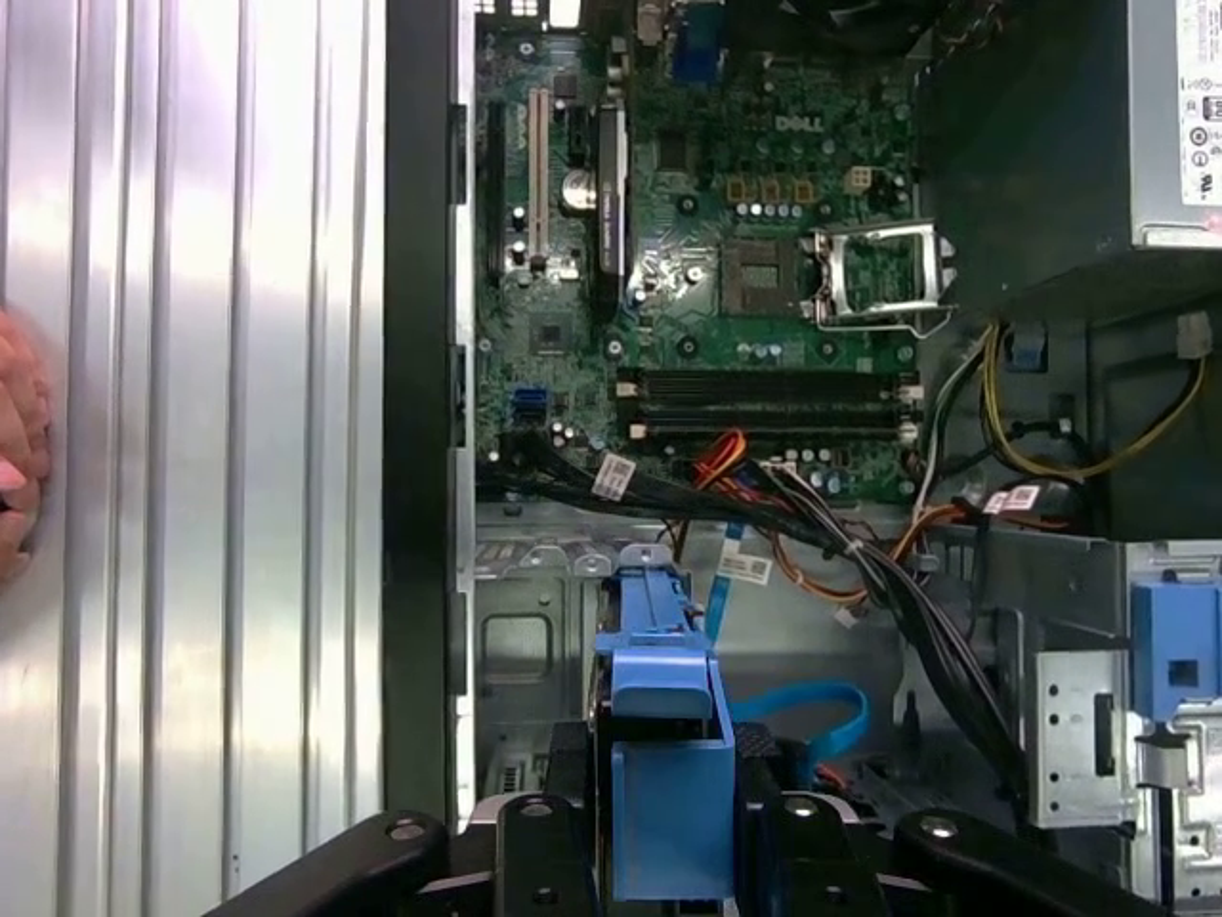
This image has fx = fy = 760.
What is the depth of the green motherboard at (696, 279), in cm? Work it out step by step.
True span ≈ 19.9 cm
Opposite edges: (694, 457), (700, 81)
Span in pixels = √((700 - 694)² + (457 - 81)²) = 376 px
Depth = focal length × true span / span in pixels = 760 × 19.9 / 376 = 40.2 cm
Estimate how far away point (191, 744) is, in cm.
38.5
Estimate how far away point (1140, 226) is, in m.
0.27
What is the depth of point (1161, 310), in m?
0.36
